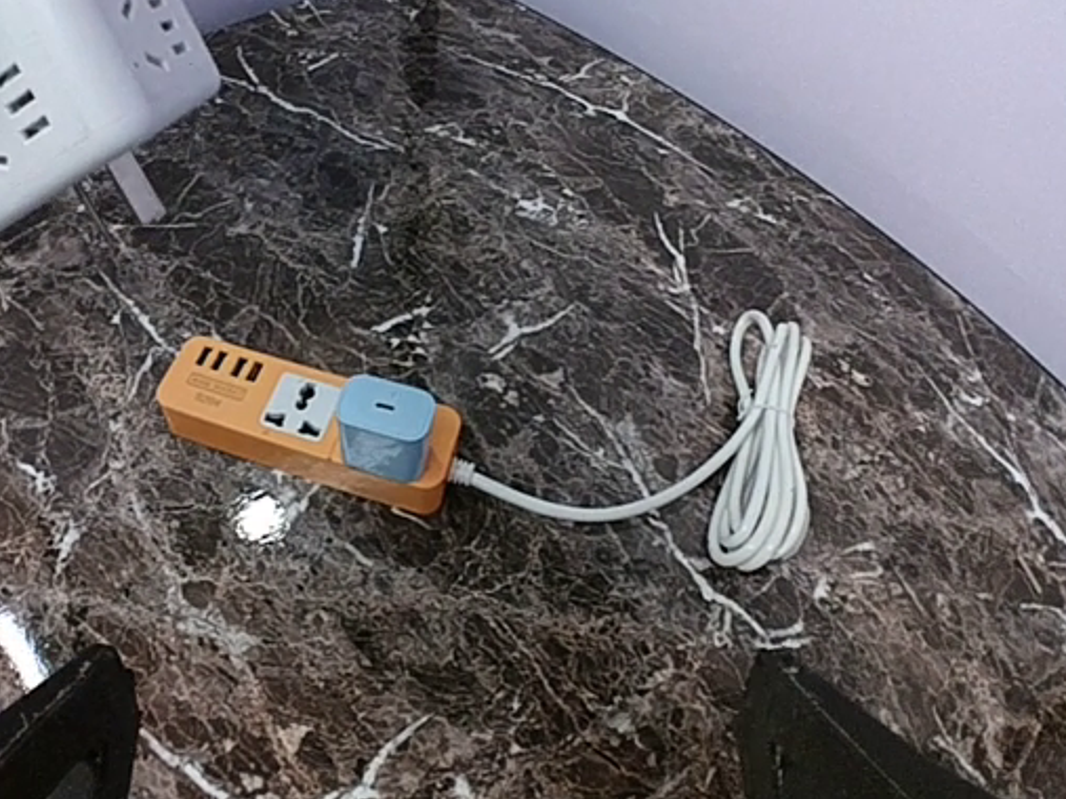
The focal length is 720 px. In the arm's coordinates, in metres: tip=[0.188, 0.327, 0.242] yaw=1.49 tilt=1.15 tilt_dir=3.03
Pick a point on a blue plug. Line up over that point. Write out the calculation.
Blue plug: at (385, 417)
Spot straight below the gripper: (403, 796)
Offset right in the image ≈ -0.013 m
Offset up in the image ≈ 0.153 m
Image right, in the arm's axes = (cos(yaw), sin(yaw)) = (cos(1.49), sin(1.49)) = (0.081, 0.997)
Image up, in the arm's axes = (-sin(yaw), cos(yaw)) = (-0.997, 0.081)
Move = offset right × image right + offset up × image up = -0.013 × (0.081, 0.997) + 0.153 × (-0.997, 0.081) = (-0.154, -0.001) m
Target = tip + move = (0.188, 0.327) + (-0.154, -0.001) = (0.034, 0.326) m
Length of the move = √((-0.154)² + (-0.001)²) = 0.154 m
Lined up before the move (within 0.02 m)? 0.154 ≥ 0.02, so no
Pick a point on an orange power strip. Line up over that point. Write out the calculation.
Orange power strip: at (259, 406)
Spot straight below the gripper: (403, 796)
Offset right in the image ≈ -0.079 m
Offset up in the image ≈ 0.183 m
Image right, in the arm's axes = (cos(yaw), sin(yaw)) = (cos(1.49), sin(1.49)) = (0.081, 0.997)
Image up, in the arm's axes = (-sin(yaw), cos(yaw)) = (-0.997, 0.081)
Move = offset right × image right + offset up × image up = -0.079 × (0.081, 0.997) + 0.183 × (-0.997, 0.081) = (-0.189, -0.064) m
Target = tip + move = (0.188, 0.327) + (-0.189, -0.064) = (-0.001, 0.263) m
Length of the move = √((-0.189)² + (-0.064)²) = 0.200 m
Lined up before the move (within 0.02 m)? 0.200 ≥ 0.02, so no
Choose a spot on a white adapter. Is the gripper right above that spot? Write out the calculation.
White adapter: at (91, 57)
Spot straight below the gripper: (403, 796)
Offset right in the image ≈ -0.071 m
Offset up in the image ≈ 0.100 m
Image right, in the arm's axes = (cos(yaw), sin(yaw)) = (cos(1.49), sin(1.49)) = (0.081, 0.997)
Image up, in the arm's axes = (-sin(yaw), cos(yaw)) = (-0.997, 0.081)
Move = offset right × image right + offset up × image up = -0.071 × (0.081, 0.997) + 0.100 × (-0.997, 0.081) = (-0.105, -0.063) m
Target = tip + move = (0.188, 0.327) + (-0.105, -0.063) = (0.083, 0.264) m
Length of the move = √((-0.105)² + (-0.063)²) = 0.122 m
Lined up (within 0.02 m)? 0.122 ≥ 0.02, so no
